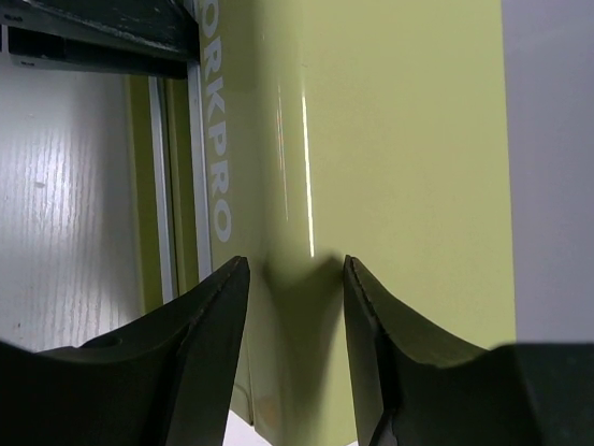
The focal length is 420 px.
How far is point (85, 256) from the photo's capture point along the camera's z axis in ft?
0.957

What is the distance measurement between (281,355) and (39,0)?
0.153 metres

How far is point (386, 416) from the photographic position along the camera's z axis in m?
0.068

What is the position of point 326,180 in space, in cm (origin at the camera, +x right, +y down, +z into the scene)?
(1.0, -1.5, 14.6)

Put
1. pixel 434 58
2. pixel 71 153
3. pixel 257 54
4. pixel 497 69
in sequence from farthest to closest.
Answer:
pixel 71 153, pixel 497 69, pixel 434 58, pixel 257 54

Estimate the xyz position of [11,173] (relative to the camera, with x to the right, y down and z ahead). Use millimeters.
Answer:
(-180, -31, 268)

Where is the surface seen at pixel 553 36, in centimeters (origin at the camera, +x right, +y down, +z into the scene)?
(22.7, -16.5, 35.8)

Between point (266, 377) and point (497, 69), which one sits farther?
point (497, 69)

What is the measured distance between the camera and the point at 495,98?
20.0cm

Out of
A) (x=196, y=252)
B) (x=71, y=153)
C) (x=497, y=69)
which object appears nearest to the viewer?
(x=497, y=69)

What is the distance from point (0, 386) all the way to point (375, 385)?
5.8 cm

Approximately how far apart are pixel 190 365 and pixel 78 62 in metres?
0.174

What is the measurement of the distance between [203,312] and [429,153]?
0.121 metres

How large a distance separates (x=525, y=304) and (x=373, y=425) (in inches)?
14.04

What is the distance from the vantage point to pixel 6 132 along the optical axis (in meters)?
0.267

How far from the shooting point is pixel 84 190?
29.1 centimetres

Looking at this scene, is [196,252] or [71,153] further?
[71,153]

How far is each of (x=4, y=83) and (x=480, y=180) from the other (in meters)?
0.286

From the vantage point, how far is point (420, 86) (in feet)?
0.560

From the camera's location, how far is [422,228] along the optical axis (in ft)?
0.566

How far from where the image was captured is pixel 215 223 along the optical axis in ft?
0.594

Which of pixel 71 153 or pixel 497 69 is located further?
pixel 71 153

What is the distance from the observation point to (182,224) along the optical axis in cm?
24.5
